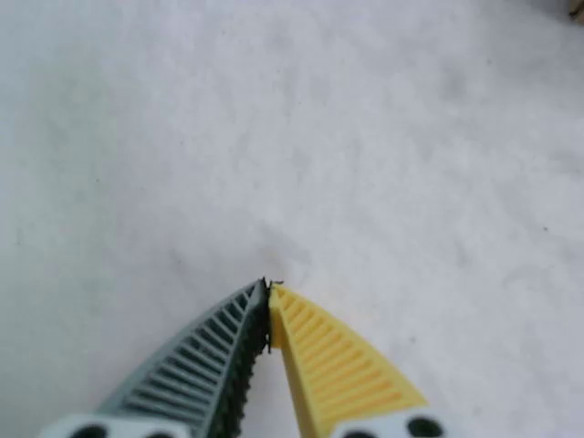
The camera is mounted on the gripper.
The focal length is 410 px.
Report the depth value at the surface at (87, 380). (in cm)
14.8 cm.
What's the distance from my viewpoint to the surface at (571, 178) in cm?
14.3 cm.
Could you work out the distance between the surface at (401, 175) and the surface at (570, 343) in cm?
7.9 cm.
